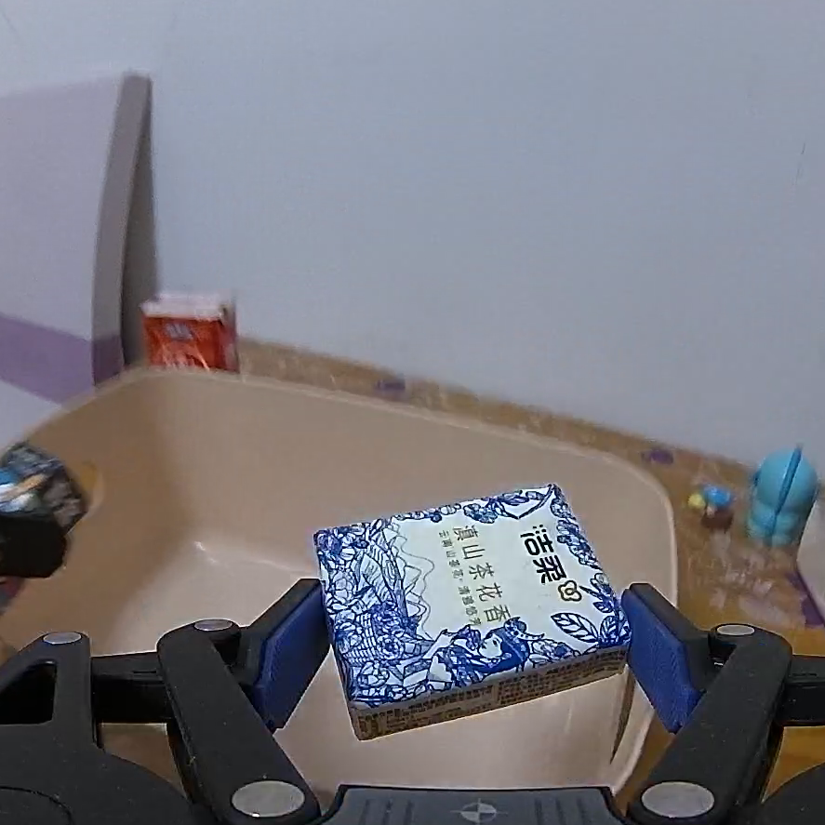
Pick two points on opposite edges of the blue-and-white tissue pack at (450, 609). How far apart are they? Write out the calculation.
Actual size: about 5.5 cm
Opposite edges: (332, 637), (603, 573)
Size in pixels = sqrt((603 - 332)^2 + (637 - 573)^2) = 278 px
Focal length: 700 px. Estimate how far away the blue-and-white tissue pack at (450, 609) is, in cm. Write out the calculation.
Distance from the camera = focal length * actual size / size in pixels = 700 * 5.5 / 278 = 13.8 cm
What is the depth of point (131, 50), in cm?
62.3
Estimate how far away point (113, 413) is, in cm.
34.4
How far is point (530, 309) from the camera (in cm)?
58.3
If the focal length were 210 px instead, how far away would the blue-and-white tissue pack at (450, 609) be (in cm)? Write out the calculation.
Distance from the camera = focal length * actual size / size in pixels = 210 * 5.5 / 278 = 4.2 cm
